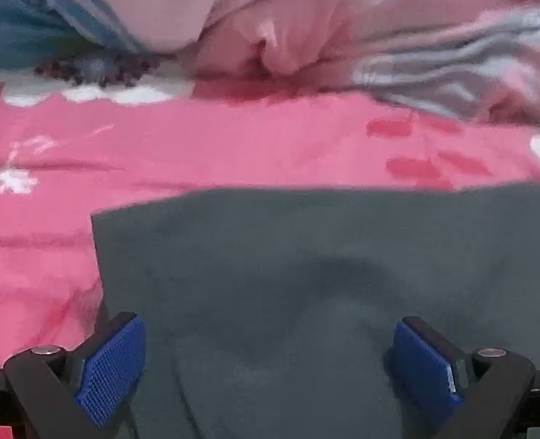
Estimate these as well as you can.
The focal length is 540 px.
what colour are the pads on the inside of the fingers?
Blue

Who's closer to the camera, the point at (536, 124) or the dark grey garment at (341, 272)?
The dark grey garment at (341, 272)

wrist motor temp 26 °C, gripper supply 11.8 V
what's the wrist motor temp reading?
The wrist motor is at 26 °C.

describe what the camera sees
A plain dark grey cloth lies on a bright pink patterned sheet, with rumpled fabric behind it and two gripper fingers at the bottom corners.

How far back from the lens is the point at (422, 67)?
Around 52.3 centimetres

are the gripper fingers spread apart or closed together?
The gripper fingers are spread apart.

